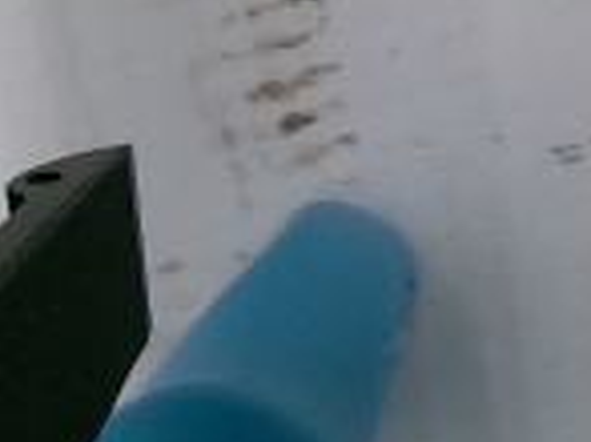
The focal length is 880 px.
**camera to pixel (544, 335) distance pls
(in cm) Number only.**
25.9

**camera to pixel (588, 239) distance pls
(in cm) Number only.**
25.1

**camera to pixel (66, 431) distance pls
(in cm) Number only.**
8.9

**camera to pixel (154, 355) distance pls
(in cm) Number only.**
28.2

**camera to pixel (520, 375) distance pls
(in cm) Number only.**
26.3

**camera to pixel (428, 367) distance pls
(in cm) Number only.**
26.8

